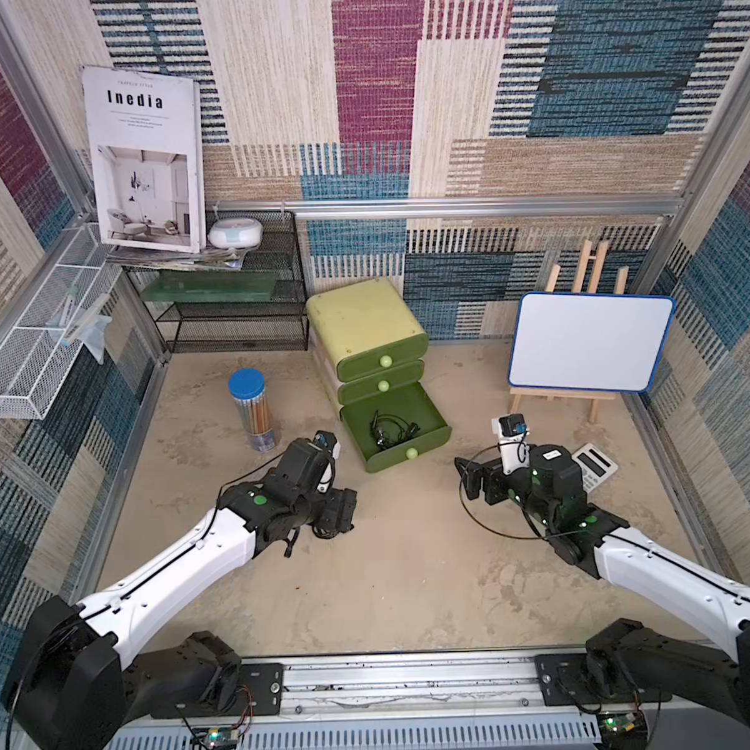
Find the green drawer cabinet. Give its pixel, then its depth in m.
(370, 348), 0.919 m
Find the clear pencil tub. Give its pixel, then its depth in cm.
(247, 385), 88.9 cm
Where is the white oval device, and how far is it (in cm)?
(232, 232), 88.8 cm
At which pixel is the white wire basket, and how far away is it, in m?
(23, 375), 0.720 m
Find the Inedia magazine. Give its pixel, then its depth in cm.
(144, 207), 82.3 cm
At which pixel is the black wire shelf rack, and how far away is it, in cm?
(259, 305), 117.5 cm
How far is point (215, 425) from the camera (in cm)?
107.9
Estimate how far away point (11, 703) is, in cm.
42.4
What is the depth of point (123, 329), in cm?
110.9
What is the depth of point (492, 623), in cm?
81.7
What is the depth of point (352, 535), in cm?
92.3
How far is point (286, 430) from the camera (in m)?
1.068
